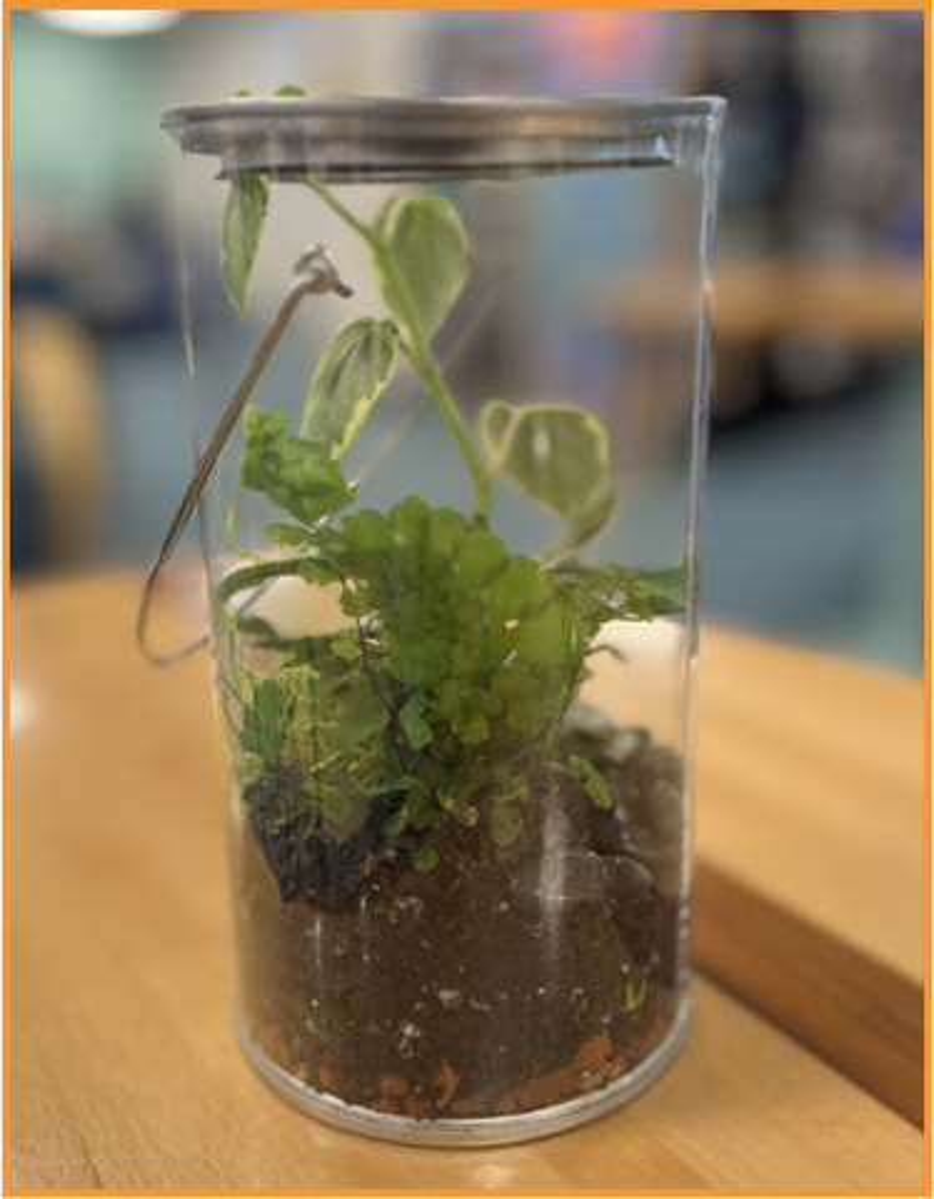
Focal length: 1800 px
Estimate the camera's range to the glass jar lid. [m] Looks like 0.304 m.
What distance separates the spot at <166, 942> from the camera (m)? Roughly 0.418 m.
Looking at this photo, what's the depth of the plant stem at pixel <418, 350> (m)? 0.358 m.
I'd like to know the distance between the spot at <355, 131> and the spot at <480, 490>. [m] They're about 0.102 m apart.
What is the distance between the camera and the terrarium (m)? 0.314 m from the camera.
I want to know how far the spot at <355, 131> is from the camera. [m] The camera is 0.304 m from the spot at <355, 131>.
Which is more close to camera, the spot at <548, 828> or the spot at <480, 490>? The closer one is the spot at <548, 828>.
